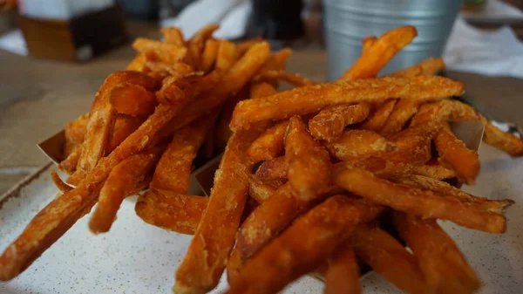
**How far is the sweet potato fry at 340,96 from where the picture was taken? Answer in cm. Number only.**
18.9

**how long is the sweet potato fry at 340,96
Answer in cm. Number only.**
8.5

